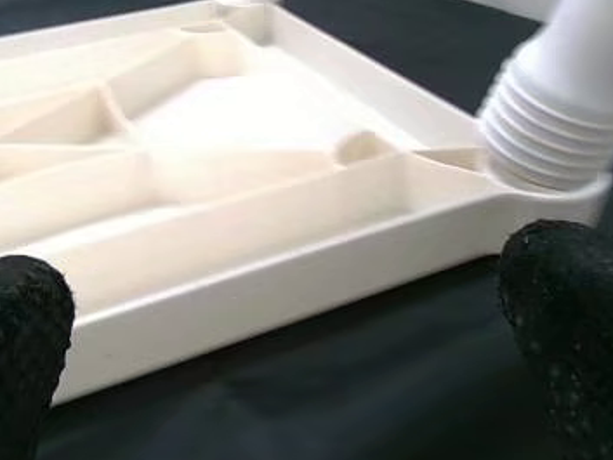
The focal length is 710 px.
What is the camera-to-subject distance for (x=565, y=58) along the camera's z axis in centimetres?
26.0

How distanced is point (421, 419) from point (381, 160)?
10.6 cm

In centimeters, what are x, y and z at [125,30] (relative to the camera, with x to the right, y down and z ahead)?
(-11.8, -13.2, 44.5)

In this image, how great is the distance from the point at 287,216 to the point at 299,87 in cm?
18.9

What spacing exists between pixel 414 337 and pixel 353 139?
10.0 centimetres

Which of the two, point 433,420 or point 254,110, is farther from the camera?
point 254,110

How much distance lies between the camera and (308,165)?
30.0 cm

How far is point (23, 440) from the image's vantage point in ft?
0.26

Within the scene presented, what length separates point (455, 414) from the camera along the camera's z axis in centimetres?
24.3

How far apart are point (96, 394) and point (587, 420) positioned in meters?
0.19

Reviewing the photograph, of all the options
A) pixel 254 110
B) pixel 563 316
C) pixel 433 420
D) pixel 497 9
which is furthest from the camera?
pixel 497 9

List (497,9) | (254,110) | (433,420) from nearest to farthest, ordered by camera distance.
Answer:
(433,420) → (254,110) → (497,9)

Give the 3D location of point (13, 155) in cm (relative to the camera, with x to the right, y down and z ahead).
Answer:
(-13.5, -3.5, 30.9)

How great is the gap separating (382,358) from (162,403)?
0.08 metres

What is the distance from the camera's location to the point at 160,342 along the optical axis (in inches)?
9.27

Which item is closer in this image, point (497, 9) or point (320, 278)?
point (320, 278)

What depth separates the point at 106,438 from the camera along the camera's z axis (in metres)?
0.23

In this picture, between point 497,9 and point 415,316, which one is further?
point 497,9

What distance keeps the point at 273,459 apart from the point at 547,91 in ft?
0.54

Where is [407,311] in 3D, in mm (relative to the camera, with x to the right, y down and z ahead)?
(39, 32, 276)

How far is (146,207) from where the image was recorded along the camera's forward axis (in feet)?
1.01

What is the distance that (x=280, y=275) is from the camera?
0.802 feet

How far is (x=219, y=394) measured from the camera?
24.0 centimetres
